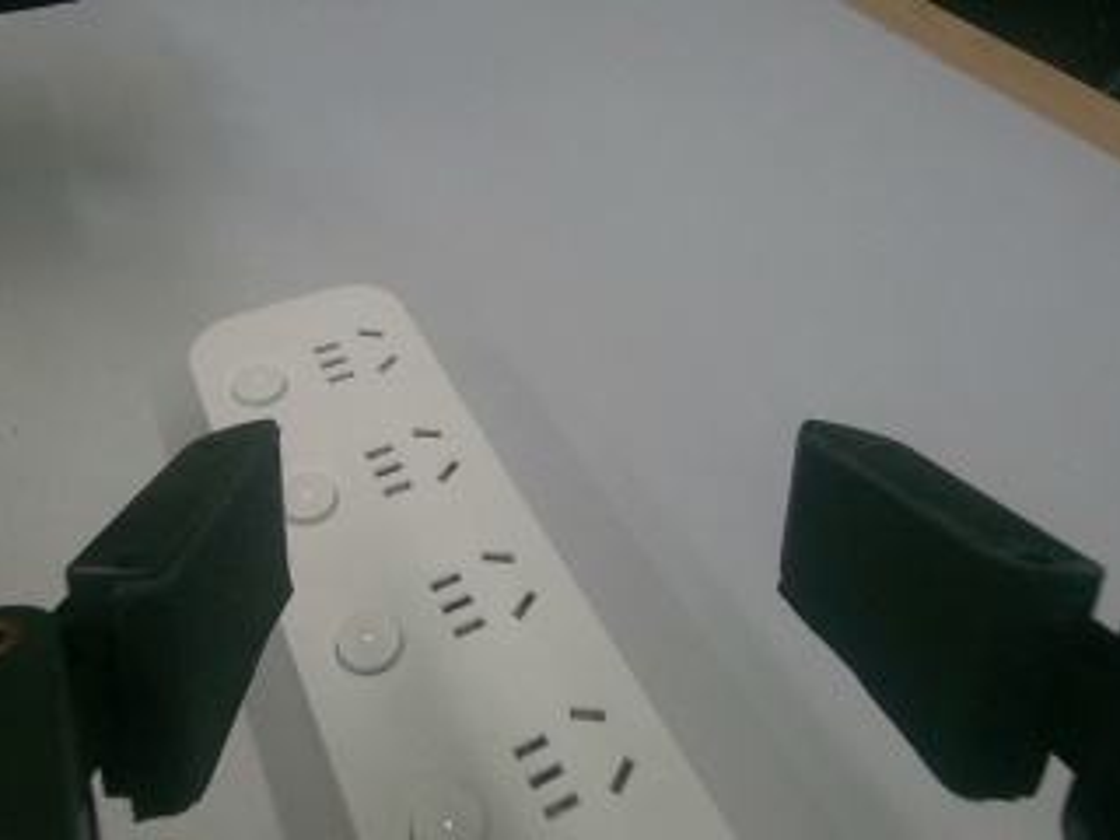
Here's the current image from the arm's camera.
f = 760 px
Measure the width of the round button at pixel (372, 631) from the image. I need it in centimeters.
Something like 1.4 centimeters.
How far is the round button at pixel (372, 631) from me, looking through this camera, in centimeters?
I'd say 17.4 centimeters.
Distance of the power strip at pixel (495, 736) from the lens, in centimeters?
The power strip at pixel (495, 736) sits about 16.1 centimeters away.
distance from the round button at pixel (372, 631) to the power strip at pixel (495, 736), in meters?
About 0.035 meters, straight-line.
